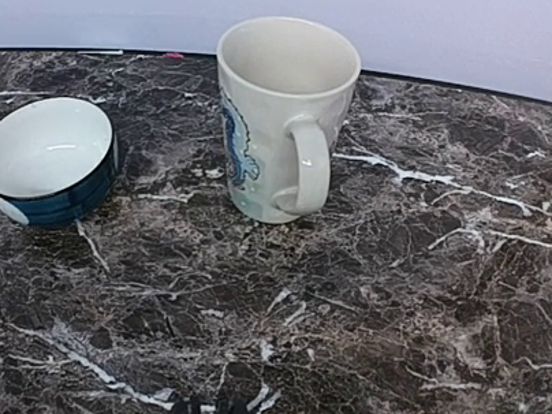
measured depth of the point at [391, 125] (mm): 464
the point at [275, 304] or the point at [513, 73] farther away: point at [513, 73]
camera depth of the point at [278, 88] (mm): 336
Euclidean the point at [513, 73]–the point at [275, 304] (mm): 430
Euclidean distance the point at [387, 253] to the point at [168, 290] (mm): 173
